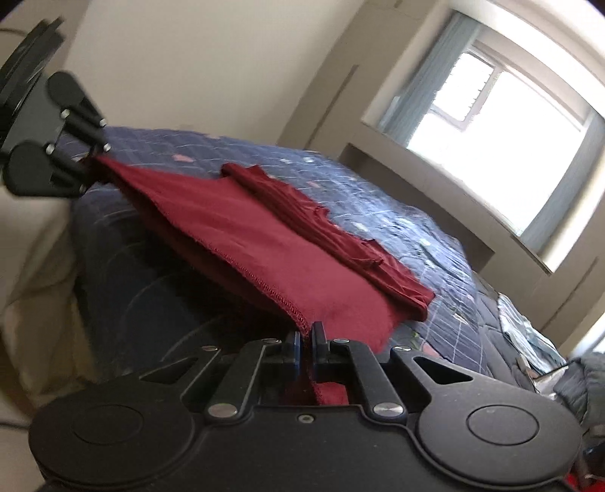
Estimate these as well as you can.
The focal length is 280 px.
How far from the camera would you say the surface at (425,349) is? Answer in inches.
15.6

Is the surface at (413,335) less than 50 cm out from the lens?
Yes

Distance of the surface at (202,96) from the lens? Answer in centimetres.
134.8

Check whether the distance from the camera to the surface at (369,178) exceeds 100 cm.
Yes

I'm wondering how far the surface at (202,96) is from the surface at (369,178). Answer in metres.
1.422

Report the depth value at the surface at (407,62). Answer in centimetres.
174.6

